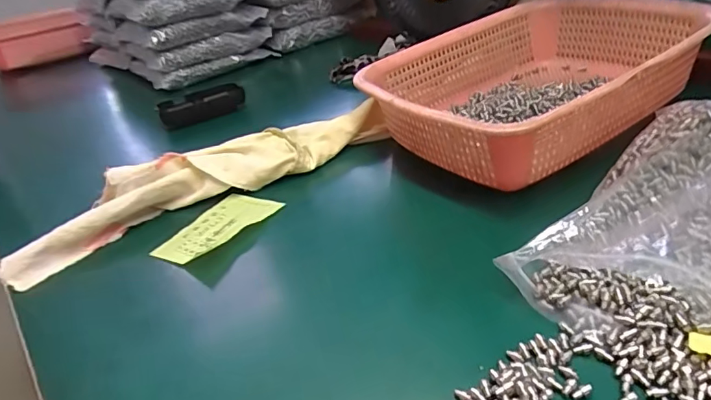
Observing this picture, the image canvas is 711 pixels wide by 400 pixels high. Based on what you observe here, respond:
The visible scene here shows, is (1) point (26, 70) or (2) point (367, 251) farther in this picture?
(1) point (26, 70)

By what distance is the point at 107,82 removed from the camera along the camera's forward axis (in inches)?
41.72

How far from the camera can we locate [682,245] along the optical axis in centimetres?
30.4

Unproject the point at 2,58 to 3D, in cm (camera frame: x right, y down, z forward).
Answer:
(-78.7, -31.7, 111.5)

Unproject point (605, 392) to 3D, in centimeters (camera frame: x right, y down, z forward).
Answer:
(12.0, 9.3, 23.3)

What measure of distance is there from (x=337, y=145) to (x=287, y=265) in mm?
146

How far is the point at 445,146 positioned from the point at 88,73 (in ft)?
3.22

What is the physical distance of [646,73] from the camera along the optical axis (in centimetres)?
37.7

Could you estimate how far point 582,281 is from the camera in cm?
28.7

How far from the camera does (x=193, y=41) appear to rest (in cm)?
80.8

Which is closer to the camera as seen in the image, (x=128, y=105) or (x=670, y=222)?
(x=670, y=222)

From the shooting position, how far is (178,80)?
0.81 meters

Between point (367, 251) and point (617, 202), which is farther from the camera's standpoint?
point (367, 251)

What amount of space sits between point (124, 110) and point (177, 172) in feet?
2.44

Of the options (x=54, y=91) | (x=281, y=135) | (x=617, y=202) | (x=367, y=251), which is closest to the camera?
(x=617, y=202)

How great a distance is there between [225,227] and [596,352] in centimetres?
29.4

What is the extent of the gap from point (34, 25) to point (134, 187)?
0.87m

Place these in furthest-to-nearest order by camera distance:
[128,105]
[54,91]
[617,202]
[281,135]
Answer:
[54,91] > [128,105] > [281,135] > [617,202]

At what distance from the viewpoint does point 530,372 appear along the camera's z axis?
0.24 meters

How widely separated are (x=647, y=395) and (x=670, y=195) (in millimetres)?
158

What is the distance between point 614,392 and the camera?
233mm

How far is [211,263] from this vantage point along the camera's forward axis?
0.38m

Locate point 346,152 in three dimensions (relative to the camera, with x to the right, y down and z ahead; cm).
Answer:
(-1.0, -4.9, 50.5)
